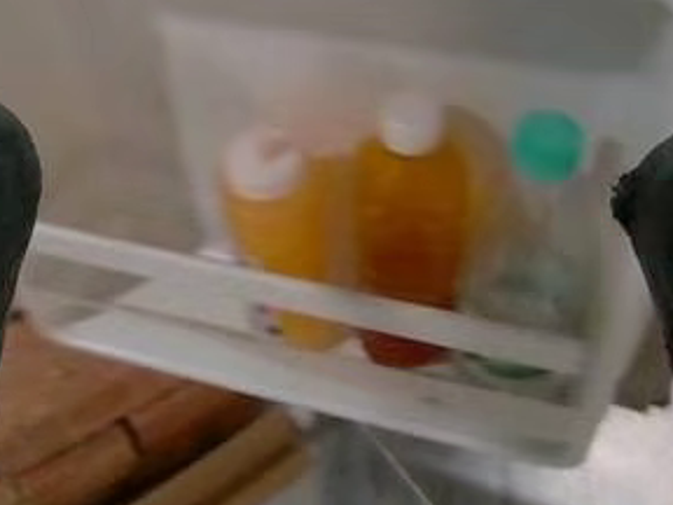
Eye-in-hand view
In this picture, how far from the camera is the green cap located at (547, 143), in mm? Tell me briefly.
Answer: Somewhere near 389 millimetres.
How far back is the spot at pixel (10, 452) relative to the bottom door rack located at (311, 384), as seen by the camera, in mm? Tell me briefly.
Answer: Roughly 140 millimetres farther from the camera.
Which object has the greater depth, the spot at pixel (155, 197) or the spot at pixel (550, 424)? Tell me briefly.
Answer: It's the spot at pixel (155, 197).
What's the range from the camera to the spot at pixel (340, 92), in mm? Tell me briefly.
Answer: I'd say 436 millimetres.
